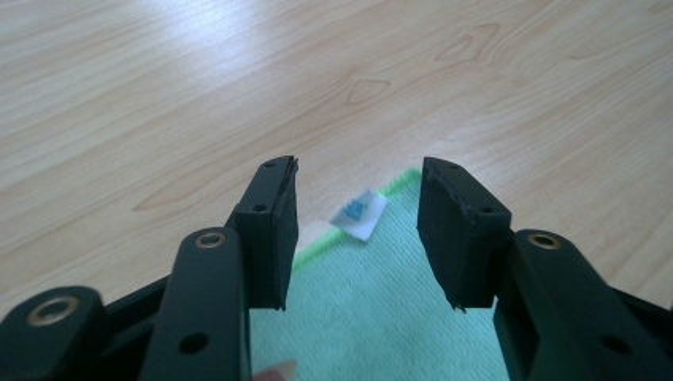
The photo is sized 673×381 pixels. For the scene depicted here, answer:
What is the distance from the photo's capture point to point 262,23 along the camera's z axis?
0.229 meters

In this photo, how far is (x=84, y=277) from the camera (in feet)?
0.492

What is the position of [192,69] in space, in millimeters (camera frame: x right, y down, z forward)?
(-86, -74, 208)

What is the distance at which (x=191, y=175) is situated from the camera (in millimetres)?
175

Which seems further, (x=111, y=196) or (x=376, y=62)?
(x=376, y=62)

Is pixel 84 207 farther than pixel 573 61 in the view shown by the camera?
No

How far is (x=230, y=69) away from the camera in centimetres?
20.9

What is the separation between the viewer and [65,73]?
20.3cm

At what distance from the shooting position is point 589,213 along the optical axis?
173 millimetres

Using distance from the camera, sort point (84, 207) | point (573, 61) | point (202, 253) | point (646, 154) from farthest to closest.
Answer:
point (573, 61)
point (646, 154)
point (84, 207)
point (202, 253)

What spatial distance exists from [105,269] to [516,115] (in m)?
0.228

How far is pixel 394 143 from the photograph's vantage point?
18.8 cm

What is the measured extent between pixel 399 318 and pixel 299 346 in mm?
44

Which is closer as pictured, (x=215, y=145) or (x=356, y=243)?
(x=356, y=243)

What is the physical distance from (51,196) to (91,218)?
0.025 metres

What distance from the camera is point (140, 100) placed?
0.195 m

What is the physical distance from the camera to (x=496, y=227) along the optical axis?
7.6 cm

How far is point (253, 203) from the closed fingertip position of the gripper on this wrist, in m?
0.043

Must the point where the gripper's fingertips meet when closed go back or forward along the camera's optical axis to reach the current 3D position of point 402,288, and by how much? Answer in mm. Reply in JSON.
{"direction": "forward", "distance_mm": 40}

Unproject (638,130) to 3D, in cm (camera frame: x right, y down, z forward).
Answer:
(17.7, -3.4, 19.8)

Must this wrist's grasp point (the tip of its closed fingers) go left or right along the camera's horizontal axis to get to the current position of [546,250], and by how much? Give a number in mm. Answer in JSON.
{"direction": "right", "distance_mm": 33}

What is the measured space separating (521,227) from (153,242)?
17.6 cm

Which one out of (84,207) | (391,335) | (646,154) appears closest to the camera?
(391,335)

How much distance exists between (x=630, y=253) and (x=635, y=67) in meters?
0.135

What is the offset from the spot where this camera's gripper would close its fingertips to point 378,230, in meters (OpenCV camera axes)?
(0.010, 0.013, 0.052)

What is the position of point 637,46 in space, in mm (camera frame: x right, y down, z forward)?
(205, -97, 231)

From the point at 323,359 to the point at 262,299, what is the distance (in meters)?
0.072
